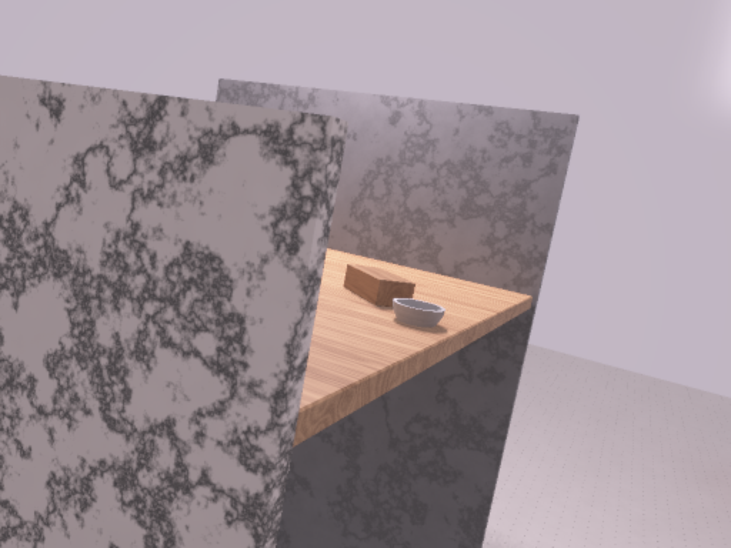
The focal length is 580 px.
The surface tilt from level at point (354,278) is 90°.
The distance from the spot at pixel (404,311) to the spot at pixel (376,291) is 10.8cm.
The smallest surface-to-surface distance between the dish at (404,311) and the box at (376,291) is 4.8cm.
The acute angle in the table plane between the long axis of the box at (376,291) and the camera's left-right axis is 66°.
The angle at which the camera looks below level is 8°.
